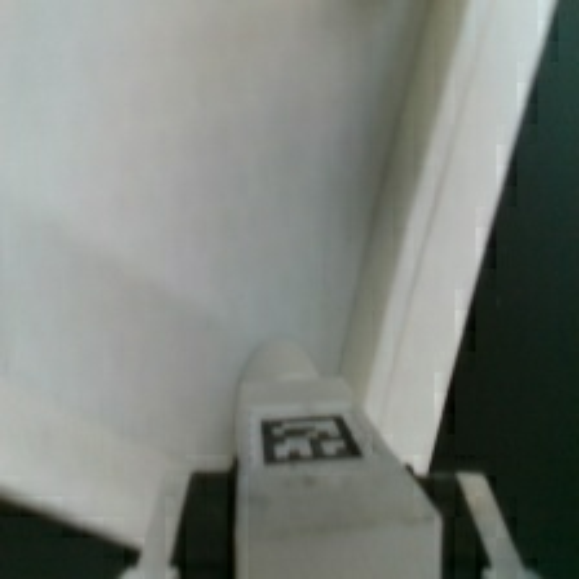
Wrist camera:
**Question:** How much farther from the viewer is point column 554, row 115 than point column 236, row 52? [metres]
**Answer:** The gap is 0.030 metres.

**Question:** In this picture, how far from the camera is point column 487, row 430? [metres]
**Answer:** Depth: 0.179 metres.

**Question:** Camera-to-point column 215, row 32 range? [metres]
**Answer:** 0.137 metres or so.

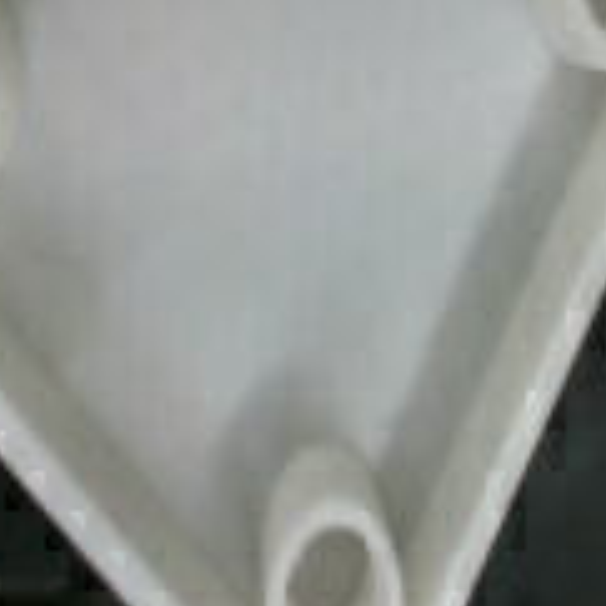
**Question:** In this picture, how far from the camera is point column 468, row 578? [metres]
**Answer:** Depth: 0.206 metres.

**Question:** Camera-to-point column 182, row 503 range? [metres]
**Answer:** 0.215 metres or so.

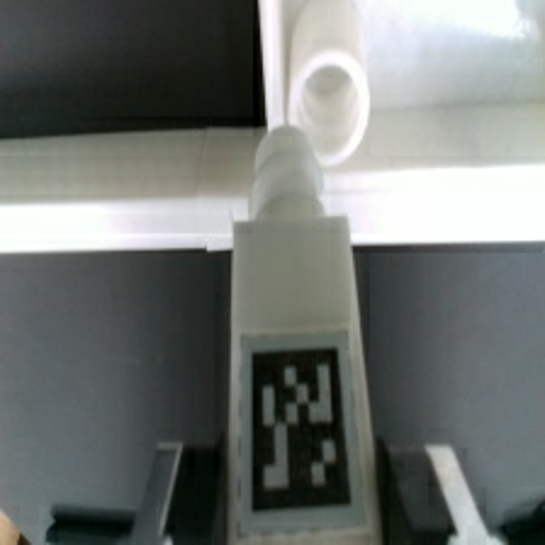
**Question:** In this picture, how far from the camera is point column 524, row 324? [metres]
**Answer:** Depth: 0.261 metres.

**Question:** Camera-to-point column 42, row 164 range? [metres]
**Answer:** 0.201 metres or so.

